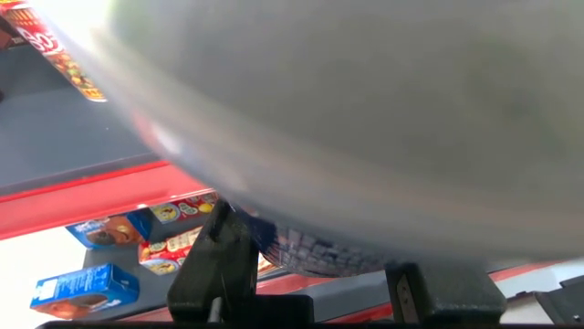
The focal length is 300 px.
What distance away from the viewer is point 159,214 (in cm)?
58.5

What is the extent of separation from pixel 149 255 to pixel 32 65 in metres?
0.357

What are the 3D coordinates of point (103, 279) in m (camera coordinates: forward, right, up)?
(0.510, -0.326, -0.191)

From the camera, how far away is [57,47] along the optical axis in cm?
25.2

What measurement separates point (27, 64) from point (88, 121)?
0.156m

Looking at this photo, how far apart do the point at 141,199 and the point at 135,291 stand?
0.419 m

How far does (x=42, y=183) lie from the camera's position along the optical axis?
245 millimetres

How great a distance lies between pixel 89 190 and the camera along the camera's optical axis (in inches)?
9.72

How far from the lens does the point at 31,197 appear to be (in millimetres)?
241

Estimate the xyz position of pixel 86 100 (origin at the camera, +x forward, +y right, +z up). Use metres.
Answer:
(0.309, -0.215, 0.071)

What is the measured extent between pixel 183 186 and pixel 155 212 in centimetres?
37.4

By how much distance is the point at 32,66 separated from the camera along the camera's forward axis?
0.352 metres

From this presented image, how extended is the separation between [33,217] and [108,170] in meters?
0.075

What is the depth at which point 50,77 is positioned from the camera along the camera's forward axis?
0.337 meters

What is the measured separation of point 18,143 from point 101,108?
7.6 centimetres

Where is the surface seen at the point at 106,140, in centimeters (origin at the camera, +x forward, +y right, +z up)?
(27.2, -17.0, 2.5)

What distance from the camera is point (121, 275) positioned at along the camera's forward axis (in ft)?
1.811

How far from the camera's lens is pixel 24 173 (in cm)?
25.2
